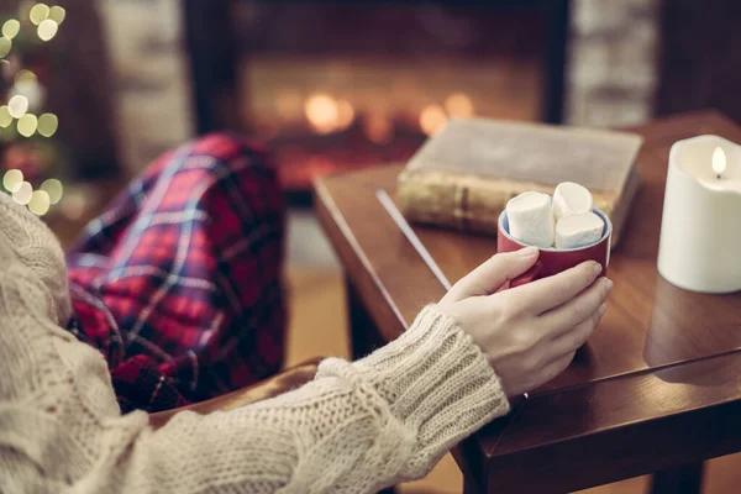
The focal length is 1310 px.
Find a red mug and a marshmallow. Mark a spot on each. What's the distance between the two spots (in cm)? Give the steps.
Red mug: pixel (553, 255), depth ≈ 93.3 cm
Marshmallow: pixel (531, 219), depth ≈ 93.5 cm
Gap in the image plane ≈ 3.0 cm
Depth gap = 93.5 - 93.3 = 0.2 cm
Distance = √(gap in the image plane² + depth gap²) = √(3.0² + 0.2²) = 3.0 cm
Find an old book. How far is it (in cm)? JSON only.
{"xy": [514, 168], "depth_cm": 111.5}
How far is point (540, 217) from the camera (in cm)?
93.4
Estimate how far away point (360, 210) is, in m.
1.181
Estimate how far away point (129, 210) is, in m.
1.356
